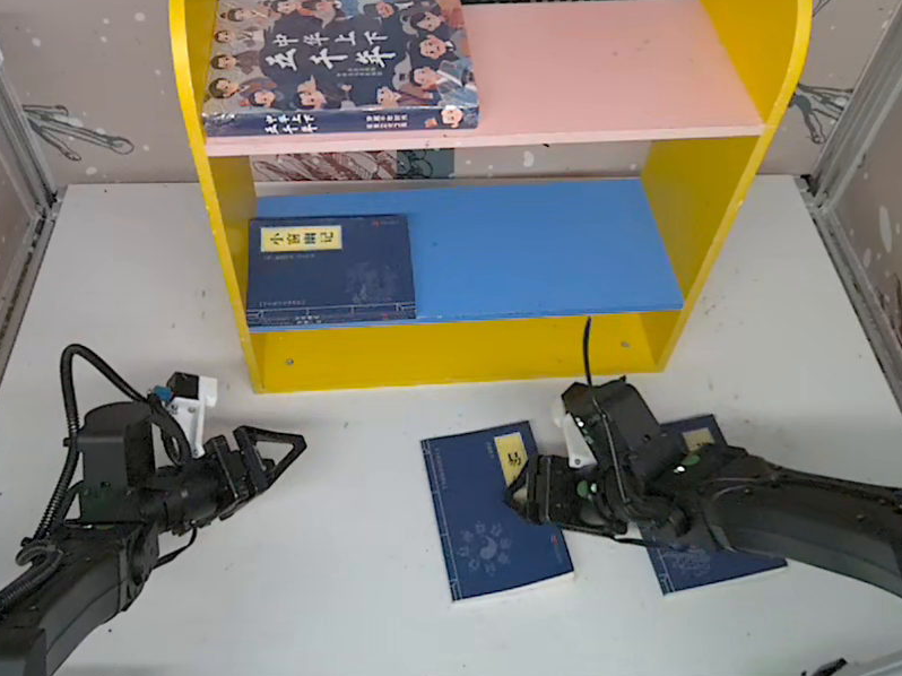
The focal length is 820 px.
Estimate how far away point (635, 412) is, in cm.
72.2
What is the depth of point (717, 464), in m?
0.66
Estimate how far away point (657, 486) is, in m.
0.67
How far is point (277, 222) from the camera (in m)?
0.96
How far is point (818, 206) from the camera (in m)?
1.27
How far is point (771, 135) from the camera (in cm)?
72.3
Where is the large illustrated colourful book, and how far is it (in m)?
(283, 63), 0.731 m
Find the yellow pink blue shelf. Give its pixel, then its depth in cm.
(515, 280), 92.3 cm
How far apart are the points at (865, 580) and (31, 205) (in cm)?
115.4
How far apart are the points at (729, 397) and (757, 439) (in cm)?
5.7
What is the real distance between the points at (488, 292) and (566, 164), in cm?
42.3
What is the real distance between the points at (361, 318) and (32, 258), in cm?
60.1
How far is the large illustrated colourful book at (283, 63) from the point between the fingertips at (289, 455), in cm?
40.3
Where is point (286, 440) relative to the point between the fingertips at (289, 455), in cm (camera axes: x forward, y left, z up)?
-3.8, -0.1, 2.4
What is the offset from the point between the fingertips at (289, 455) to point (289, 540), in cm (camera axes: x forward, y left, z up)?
2.2, 0.3, -9.8
